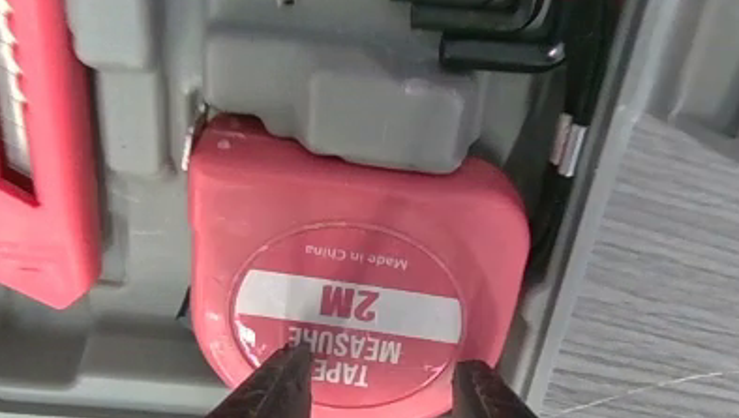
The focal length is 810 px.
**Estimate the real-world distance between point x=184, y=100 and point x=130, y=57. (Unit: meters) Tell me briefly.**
A straight line from point x=184, y=100 to point x=130, y=57 would be 0.013 meters long.

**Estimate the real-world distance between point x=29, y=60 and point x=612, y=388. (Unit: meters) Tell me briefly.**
A straight line from point x=29, y=60 to point x=612, y=388 would be 0.144 meters long.

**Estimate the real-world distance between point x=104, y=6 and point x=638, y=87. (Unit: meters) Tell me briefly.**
A straight line from point x=104, y=6 to point x=638, y=87 would be 0.084 meters long.

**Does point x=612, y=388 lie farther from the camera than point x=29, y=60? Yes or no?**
yes

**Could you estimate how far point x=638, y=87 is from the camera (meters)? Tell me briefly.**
The distance from the camera to point x=638, y=87 is 0.132 meters.

